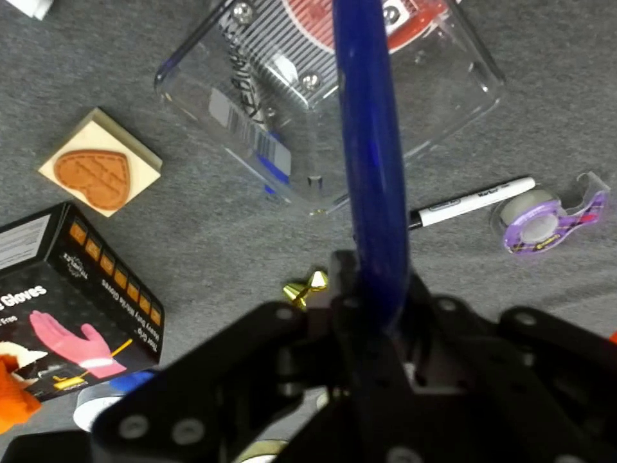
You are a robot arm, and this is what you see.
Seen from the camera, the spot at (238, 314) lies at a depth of 423 mm.
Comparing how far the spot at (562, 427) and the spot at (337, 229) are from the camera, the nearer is the spot at (562, 427).
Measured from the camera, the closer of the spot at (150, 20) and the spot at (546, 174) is the spot at (150, 20).
